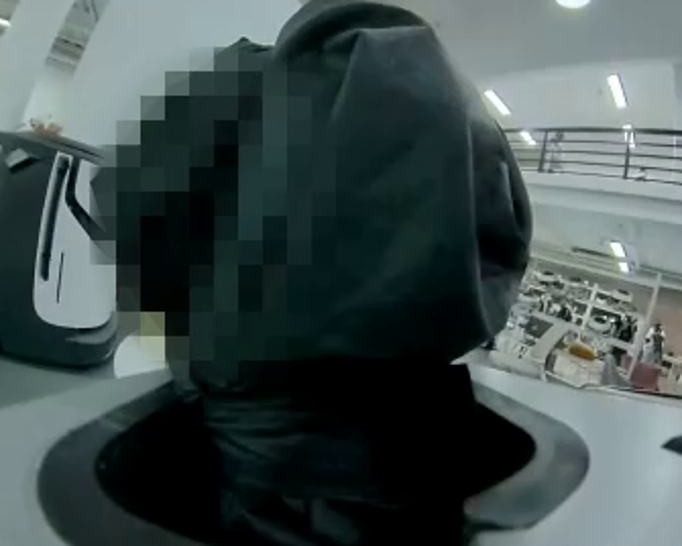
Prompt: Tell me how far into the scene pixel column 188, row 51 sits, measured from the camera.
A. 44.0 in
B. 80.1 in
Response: B.

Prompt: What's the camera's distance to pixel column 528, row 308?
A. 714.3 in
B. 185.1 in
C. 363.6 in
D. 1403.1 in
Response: B.

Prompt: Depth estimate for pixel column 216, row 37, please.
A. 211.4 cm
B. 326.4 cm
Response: A.

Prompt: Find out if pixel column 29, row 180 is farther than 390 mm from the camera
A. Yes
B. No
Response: A.

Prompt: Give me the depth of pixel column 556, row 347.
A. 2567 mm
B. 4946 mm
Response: A.

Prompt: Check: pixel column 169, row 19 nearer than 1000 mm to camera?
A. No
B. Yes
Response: A.

